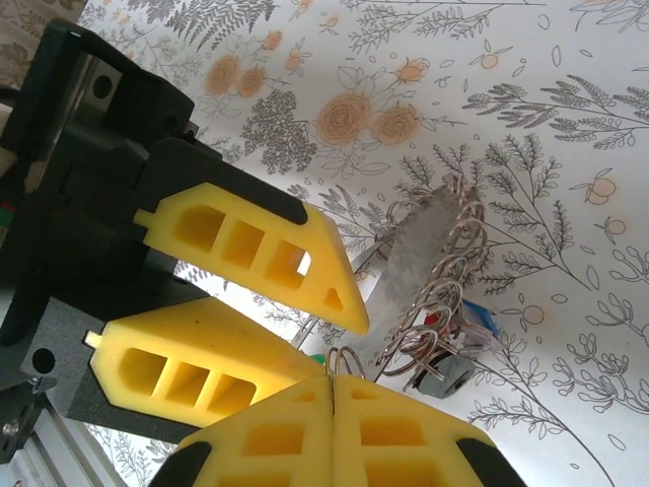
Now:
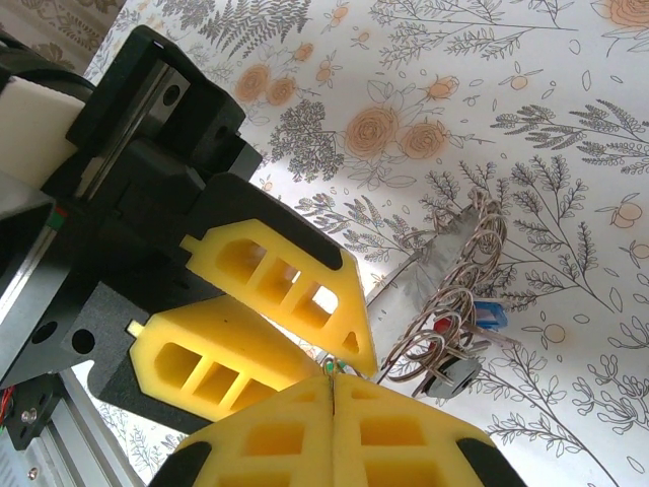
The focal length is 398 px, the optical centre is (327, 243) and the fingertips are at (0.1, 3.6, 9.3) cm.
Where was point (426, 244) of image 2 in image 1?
[402, 230]
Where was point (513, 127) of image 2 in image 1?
[485, 107]
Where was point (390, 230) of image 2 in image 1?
[366, 219]
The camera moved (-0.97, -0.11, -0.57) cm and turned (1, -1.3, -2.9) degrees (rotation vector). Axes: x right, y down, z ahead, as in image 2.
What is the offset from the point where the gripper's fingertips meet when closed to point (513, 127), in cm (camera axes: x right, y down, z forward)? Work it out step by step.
Same point in image 1: (485, 107)
Lens distortion: small
Corrected for the turn = (485, 107) rotated by (-1, 1.3, 2.9) degrees = (501, 122)
Parallax in x = 501 − 513 = -12 px
Pixels from centre = 501 − 327 = 174 px
Depth = (focal length × move right − pixels from centre × move ahead) ÷ parallax = (398 × (-0.97) − 174 × (-0.57)) ÷ (-12) = (-386.06 − (-99.18)) ÷ (-12) = -286.88 ÷ (-12) = 23.9 cm
Right of the camera = (x − centre x) × depth ÷ focal length = (513 − 327) × 23.9 ÷ 398 = 11.2 cm
Down from the camera = (y − centre y) × depth ÷ focal length = (127 − 243) × 23.9 ÷ 398 = -7.0 cm
From the fingertips = (right, down, depth) − fingertips = (11.2, -7.0, 23.9) − (0.1, 3.6, 9.3) = (11.1, -10.6, 14.6) cm
If I closed now, would that point be between the fingertips? no
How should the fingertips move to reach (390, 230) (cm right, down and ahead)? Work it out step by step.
Same point in image 1: (366, 219)
Lens distortion: small
Corrected for the turn = (366, 219) rotated by (-1, 1.3, 2.9) degrees = (376, 228)
Parallax in x = 376 − 390 = -14 px
Pixels from centre = 376 − 327 = 49 px
Depth = (focal length × move right − pixels from centre × move ahead) ÷ parallax = (398 × (-0.97) − 49 × (-0.57)) ÷ (-14) = (-386.06 − (-27.93)) ÷ (-14) = -358.13 ÷ (-14) = 25.6 cm
Right of the camera = (x − centre x) × depth ÷ focal length = (390 − 327) × 25.6 ÷ 398 = 4.1 cm
Down from the camera = (y − centre y) × depth ÷ focal length = (230 − 243) × 25.6 ÷ 398 = -0.8 cm
From the fingertips = (right, down, depth) − fingertips = (4.1, -0.8, 25.6) − (0.1, 3.6, 9.3) = (4.0, -4.4, 16.3) cm
If I closed now, would that point be between the fingertips? no
